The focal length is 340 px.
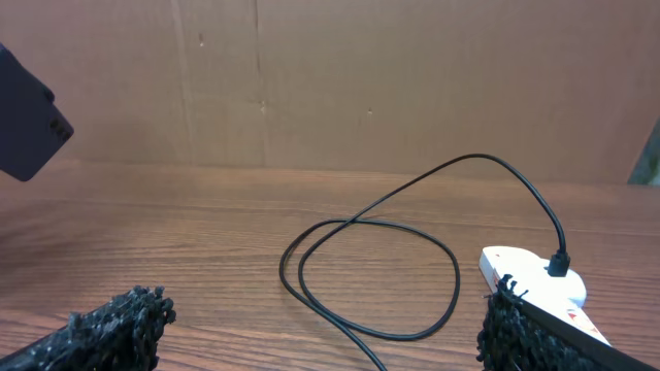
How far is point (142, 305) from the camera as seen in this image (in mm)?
84

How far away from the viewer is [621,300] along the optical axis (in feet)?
1.129

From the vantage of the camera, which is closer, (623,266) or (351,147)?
(623,266)

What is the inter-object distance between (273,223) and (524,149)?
1.503 feet

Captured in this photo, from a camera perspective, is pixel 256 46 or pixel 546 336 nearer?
pixel 546 336

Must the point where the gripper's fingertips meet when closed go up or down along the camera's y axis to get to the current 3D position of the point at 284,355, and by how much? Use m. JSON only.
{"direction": "down", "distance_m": 0.111}

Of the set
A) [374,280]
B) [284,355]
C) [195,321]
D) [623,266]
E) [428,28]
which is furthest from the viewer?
[428,28]

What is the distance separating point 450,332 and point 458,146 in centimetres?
37.8

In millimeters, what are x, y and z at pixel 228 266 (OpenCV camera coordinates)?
(-114, 96, 388)

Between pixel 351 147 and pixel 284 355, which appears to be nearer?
pixel 284 355

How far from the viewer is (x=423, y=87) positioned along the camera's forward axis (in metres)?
0.563

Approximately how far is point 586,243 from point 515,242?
0.308ft

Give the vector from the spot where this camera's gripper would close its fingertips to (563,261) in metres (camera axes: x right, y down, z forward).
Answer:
(0.203, 0.031, 0.190)

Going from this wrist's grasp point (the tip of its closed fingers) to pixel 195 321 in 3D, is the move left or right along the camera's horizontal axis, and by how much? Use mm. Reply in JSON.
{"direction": "left", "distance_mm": 125}

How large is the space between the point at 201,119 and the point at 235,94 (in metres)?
0.085

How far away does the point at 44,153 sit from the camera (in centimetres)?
35.8

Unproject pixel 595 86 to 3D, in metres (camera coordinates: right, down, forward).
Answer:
(0.434, -0.159, 0.536)

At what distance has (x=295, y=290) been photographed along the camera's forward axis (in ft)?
1.164

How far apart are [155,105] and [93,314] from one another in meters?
0.637

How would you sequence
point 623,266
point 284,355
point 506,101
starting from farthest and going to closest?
point 506,101 → point 623,266 → point 284,355

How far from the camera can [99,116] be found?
25.21 inches

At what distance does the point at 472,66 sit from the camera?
1.776 ft

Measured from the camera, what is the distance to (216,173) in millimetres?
621

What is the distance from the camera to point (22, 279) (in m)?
0.364

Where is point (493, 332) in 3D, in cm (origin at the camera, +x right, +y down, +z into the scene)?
(4.6, 4.1, 9.1)

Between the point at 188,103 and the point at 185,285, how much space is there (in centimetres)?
37.8

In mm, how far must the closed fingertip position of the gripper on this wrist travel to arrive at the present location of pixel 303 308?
253
